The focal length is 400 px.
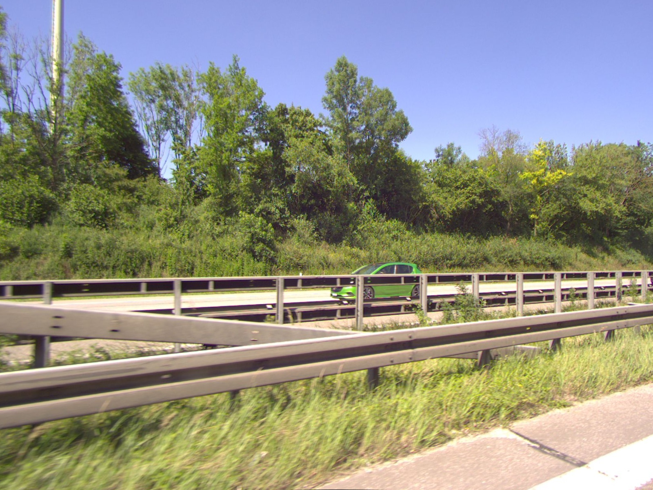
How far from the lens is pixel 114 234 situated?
989 inches

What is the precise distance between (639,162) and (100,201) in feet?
217

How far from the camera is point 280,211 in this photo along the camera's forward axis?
31.6m

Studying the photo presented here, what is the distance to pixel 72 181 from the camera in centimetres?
2734

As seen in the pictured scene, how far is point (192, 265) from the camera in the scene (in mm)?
24823

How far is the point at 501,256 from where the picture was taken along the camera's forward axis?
3911 cm

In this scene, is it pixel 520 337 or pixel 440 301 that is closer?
pixel 520 337

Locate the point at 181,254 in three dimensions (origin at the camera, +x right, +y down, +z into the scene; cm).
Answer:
(-889, 54, 2489)

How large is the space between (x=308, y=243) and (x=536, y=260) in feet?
83.0

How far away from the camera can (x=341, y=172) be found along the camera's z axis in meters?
31.0

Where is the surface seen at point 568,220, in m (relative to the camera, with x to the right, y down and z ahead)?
(31.92, -3.12, 52.06)

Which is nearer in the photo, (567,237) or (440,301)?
(440,301)

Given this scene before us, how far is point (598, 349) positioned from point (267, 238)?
24.3 m

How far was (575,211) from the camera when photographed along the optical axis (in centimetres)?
5104

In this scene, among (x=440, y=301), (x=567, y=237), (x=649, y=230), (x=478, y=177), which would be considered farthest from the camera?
(x=649, y=230)

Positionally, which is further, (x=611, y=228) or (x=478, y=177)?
(x=611, y=228)

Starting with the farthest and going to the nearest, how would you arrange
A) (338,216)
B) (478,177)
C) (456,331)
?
(478,177) > (338,216) > (456,331)

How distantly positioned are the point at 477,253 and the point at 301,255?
1774 centimetres

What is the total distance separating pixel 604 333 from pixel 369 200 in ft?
104

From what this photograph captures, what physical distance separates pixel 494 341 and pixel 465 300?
295 cm

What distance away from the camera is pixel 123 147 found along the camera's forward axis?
3753cm

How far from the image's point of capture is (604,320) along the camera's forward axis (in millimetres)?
5458

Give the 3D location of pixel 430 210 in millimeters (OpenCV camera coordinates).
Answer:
(11333, -3608, 43453)
